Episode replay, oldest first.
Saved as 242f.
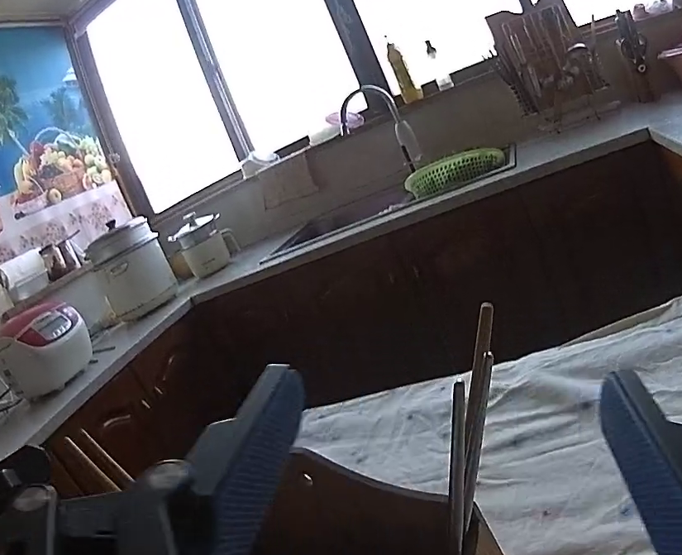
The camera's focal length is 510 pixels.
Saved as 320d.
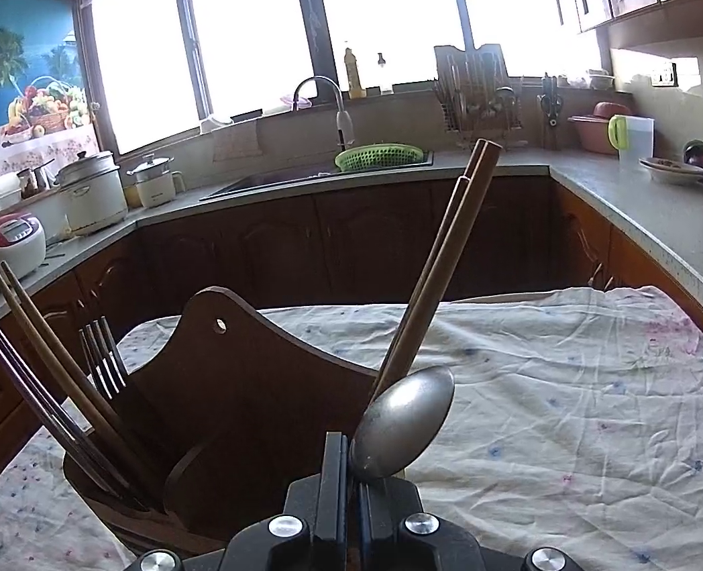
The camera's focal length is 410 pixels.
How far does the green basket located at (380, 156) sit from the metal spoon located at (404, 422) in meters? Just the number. 1.20
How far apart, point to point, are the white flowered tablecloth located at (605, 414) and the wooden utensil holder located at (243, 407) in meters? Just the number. 0.27
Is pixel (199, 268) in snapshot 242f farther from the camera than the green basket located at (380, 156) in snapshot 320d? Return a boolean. True
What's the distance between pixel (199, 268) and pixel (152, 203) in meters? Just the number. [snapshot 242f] 0.75
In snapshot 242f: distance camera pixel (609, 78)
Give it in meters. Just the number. 1.27
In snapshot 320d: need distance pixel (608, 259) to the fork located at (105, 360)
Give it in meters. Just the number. 0.78
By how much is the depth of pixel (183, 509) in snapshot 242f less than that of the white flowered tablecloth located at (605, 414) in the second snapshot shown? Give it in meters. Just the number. 0.19
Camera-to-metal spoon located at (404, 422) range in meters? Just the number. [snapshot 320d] 0.09
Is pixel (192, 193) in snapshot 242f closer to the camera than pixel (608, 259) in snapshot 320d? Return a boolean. False
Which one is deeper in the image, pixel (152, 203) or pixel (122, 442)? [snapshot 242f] pixel (152, 203)
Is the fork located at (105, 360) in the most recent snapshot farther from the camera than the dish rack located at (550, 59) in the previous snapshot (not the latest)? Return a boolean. False
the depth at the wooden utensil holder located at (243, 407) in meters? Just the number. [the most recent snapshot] 0.16
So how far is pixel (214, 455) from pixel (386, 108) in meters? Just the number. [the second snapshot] 1.57
